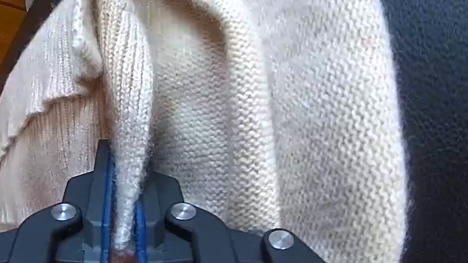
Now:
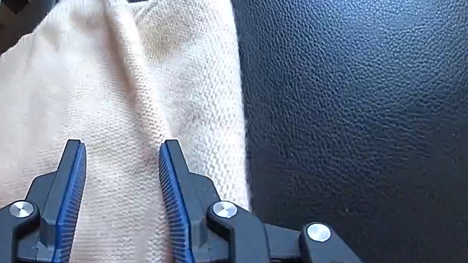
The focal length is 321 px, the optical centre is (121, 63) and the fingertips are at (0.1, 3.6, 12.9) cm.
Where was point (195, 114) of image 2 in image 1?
[319, 26]
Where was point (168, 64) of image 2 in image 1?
out of view
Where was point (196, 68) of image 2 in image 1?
out of view
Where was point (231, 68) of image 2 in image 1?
out of view
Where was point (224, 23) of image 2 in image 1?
out of view
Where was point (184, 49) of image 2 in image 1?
out of view
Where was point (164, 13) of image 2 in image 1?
out of view
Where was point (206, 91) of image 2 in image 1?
out of view
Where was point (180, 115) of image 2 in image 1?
[294, 28]
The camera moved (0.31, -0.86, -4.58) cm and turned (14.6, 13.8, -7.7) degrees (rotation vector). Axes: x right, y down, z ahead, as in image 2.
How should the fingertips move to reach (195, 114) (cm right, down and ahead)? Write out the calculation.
Same point in image 1: (319, 26)
Lens distortion: too large to triangulate
Depth ≈ 13.2 cm
Right of the camera = (x - centre x) · depth / focal length = (195 - 121) · 13.2 / 321 = 3.0 cm
Down from the camera = (y - centre y) · depth / focal length = (114 - 63) · 13.2 / 321 = 2.1 cm
Offset = (right, down, depth) - fingertips = (3.0, 2.1, 13.2) - (0.1, 3.6, 12.9) = (2.9, -1.5, 0.3) cm
If I closed now, would that point be between the fingertips? maybe
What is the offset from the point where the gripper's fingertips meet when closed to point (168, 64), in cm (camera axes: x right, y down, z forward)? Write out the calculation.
Same point in image 1: out of view, so can't triangulate
Depth ≈ 16.1 cm
Right of the camera = (x - centre x) · depth / focal length = (168 - 121) · 16.1 / 321 = 2.4 cm
Down from the camera = (y - centre y) · depth / focal length = (64 - 63) · 16.1 / 321 = 0.1 cm
Offset = (right, down, depth) - fingertips = (2.4, 0.1, 16.1) - (0.1, 3.6, 12.9) = (2.3, -3.5, 3.2) cm
If I closed now, would that point be between the fingertips? no
